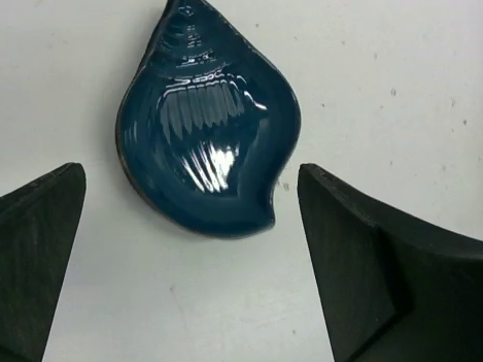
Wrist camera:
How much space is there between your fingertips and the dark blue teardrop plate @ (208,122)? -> 205 millimetres.
